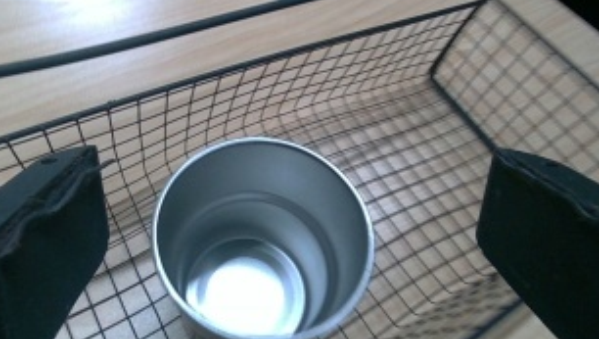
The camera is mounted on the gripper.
Next: the cup at <263, 247> or the surface at <367, 275>, which is closer to the camera? Use a full sentence. For the cup at <263, 247> versus the surface at <367, 275>, closer to the camera is the surface at <367, 275>.
How far back is the surface at <468, 0> relative to the surface at <216, 228>, as seen by the camera? In centimetres, please. Use a full sentence. The additional distance from the camera to the surface at <468, 0>, beyond the surface at <216, 228>, is 20.9 cm.
Is it more than 60 cm from the camera to the surface at <276, 118>? (yes/no) no
I want to know how far the surface at <46, 79> is from the camera. In centimetres, please. Use a full sentence. The surface at <46, 79> sits 26.4 cm from the camera.
60 cm: is the surface at <44, 144> farther than that from the camera? (yes/no) no
I'd like the distance from the camera to the surface at <443, 20>. In centimetres, please. Use a full sentence. The camera sees the surface at <443, 20> at a depth of 38.4 cm.
I'd like to know the distance between the surface at <44, 144> and the cup at <263, 247>. In centimetres, please. Use a full sentence. The surface at <44, 144> and the cup at <263, 247> sit about 14.5 cm from each other.
